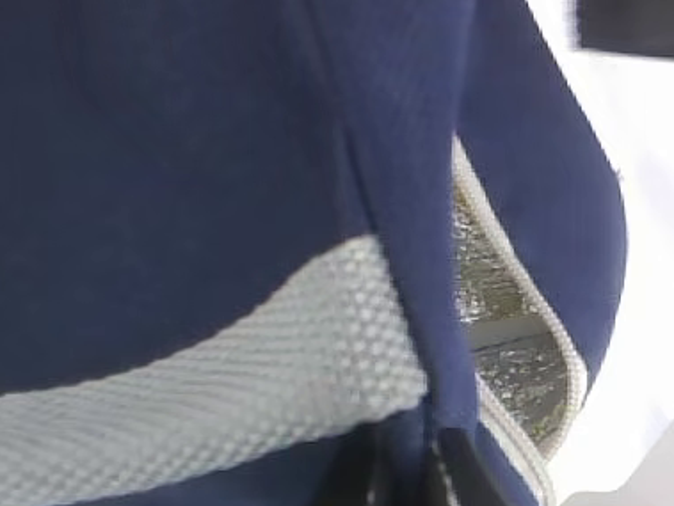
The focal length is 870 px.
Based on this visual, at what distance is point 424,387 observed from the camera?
0.347 ft

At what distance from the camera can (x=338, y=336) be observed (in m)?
0.11

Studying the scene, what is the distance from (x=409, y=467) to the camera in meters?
0.10

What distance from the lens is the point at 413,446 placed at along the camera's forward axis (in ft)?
0.35

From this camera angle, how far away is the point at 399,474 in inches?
4.05

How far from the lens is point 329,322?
0.11 metres

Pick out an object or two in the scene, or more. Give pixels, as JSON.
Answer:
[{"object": "grey handle", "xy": [178, 400]}]
